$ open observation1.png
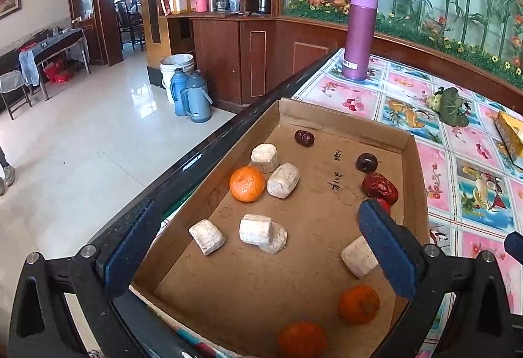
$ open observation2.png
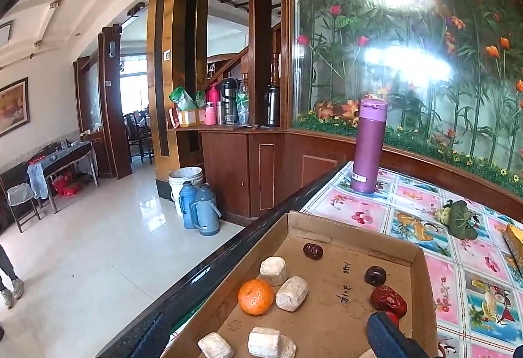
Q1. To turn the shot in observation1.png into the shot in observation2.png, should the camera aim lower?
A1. no

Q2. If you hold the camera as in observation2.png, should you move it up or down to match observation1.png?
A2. down

